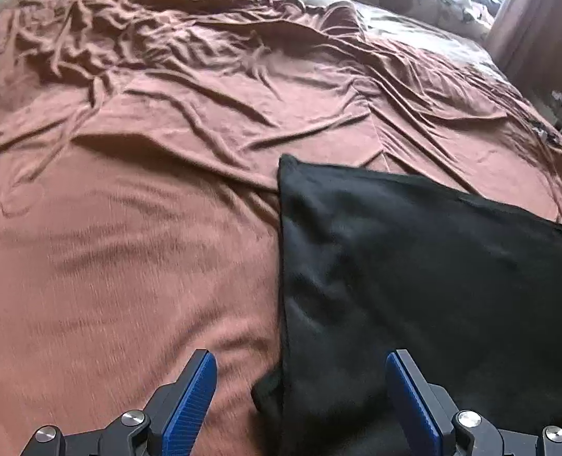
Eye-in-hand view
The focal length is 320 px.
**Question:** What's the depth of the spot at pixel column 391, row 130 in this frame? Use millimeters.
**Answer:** ~430 mm

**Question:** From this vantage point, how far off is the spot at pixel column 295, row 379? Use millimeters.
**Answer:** ~176 mm

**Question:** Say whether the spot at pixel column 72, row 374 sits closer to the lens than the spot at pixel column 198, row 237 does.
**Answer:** yes

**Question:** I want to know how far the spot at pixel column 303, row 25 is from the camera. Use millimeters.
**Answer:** ~533 mm

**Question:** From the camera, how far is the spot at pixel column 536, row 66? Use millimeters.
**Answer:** ~1090 mm

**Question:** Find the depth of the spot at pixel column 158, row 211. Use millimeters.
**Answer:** ~254 mm

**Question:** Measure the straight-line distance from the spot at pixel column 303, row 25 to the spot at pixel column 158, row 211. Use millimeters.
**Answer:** ~494 mm

